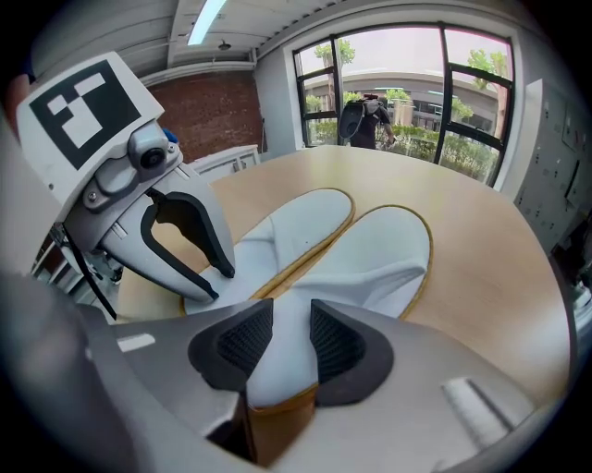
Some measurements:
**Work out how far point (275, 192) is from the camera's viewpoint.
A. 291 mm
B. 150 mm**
A.

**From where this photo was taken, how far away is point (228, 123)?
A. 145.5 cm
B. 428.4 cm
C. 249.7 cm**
C.

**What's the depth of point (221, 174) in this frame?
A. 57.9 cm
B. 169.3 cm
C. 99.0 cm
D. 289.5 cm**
D.

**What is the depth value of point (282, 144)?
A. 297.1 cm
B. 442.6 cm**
A.

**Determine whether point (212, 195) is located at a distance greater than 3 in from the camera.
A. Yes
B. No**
A.

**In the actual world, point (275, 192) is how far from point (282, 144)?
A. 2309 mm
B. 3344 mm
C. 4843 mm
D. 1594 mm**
B.

